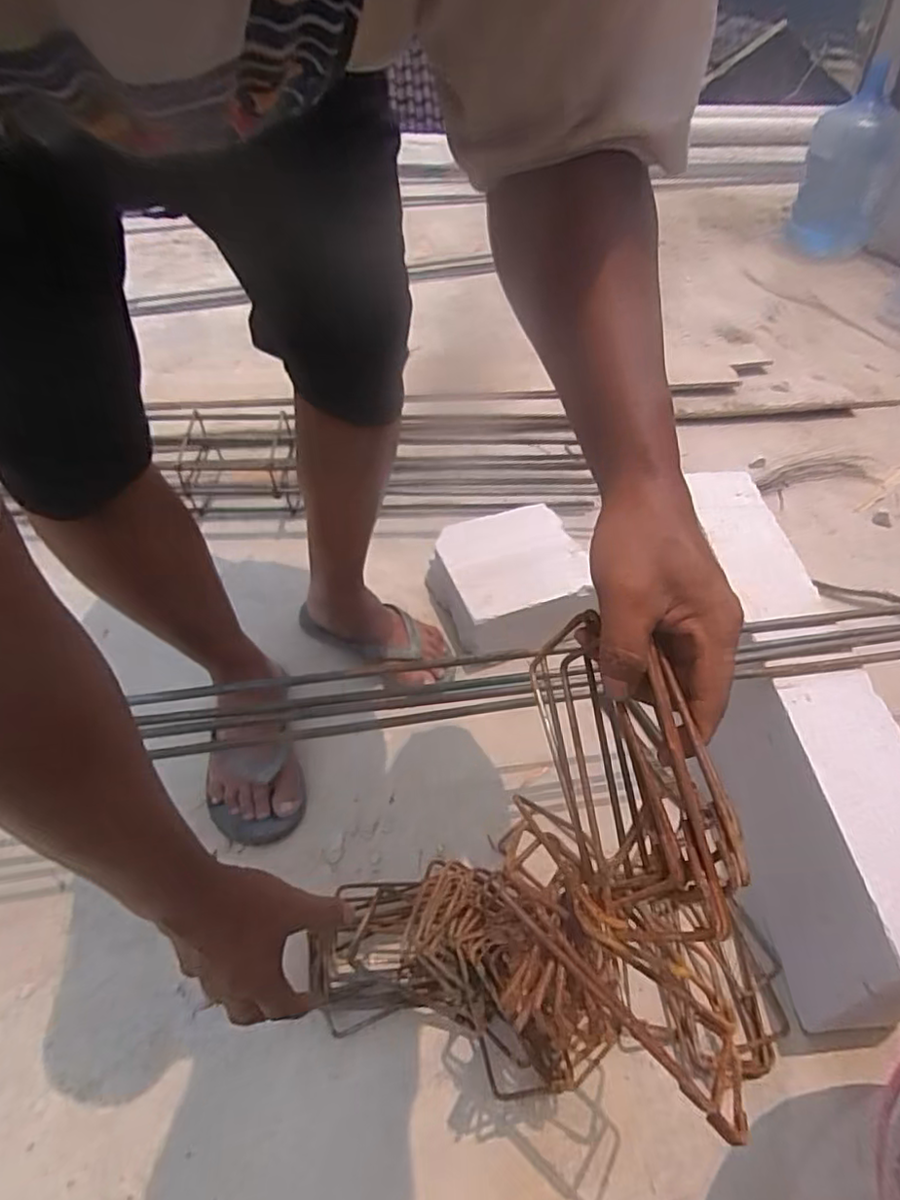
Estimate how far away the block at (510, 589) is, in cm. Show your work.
Edges: (428, 594), (588, 556)
True span ≈ 24.5 cm
Apparent span = √((588 - 428)² + (594 - 556)²) = 164 px
Focal length ≈ 620 px
Depth = focal length · true span / apparent span = 620 · 24.5 / 164 = 92.6 cm
